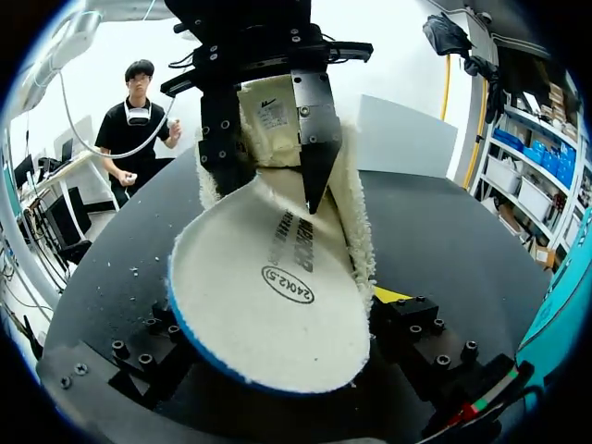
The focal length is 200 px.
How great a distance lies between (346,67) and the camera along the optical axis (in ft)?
3.380

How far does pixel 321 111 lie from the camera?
96 millimetres

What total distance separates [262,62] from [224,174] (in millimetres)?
70

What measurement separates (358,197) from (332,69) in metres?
1.409

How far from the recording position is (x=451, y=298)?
0.115m

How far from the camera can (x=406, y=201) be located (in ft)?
0.828

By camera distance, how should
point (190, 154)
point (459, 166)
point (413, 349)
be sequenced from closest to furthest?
point (413, 349)
point (190, 154)
point (459, 166)

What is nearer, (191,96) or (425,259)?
(425,259)

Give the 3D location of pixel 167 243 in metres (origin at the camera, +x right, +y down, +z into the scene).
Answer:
(-0.120, 0.023, 0.152)

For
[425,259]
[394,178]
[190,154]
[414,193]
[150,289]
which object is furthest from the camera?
[190,154]

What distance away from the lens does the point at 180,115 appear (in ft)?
3.560

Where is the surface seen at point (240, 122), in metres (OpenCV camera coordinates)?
(-0.034, -0.058, 0.104)

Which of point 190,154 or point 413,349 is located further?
point 190,154

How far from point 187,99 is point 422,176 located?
1.450 m

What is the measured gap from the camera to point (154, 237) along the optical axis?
157 millimetres

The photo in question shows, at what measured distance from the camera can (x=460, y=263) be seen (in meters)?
0.148

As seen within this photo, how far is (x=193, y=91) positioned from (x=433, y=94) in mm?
1854

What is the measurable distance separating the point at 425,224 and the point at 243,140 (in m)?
0.221

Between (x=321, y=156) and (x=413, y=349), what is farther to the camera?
(x=321, y=156)

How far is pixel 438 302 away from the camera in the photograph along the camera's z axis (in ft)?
0.372

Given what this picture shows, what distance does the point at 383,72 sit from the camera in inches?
40.51

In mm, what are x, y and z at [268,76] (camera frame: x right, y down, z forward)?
(-18, -92, 101)

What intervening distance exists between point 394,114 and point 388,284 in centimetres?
30.3
